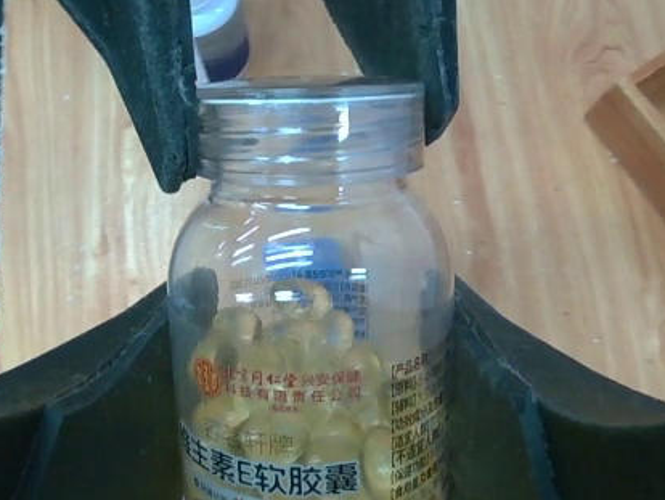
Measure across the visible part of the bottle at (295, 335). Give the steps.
True span ≈ 4.6 cm
Opposite edges: (172, 335), (447, 335)
Span in the image = 447 - 172 = 275 px
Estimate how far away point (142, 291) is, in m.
0.333
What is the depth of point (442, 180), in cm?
35.8
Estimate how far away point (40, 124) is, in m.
0.358
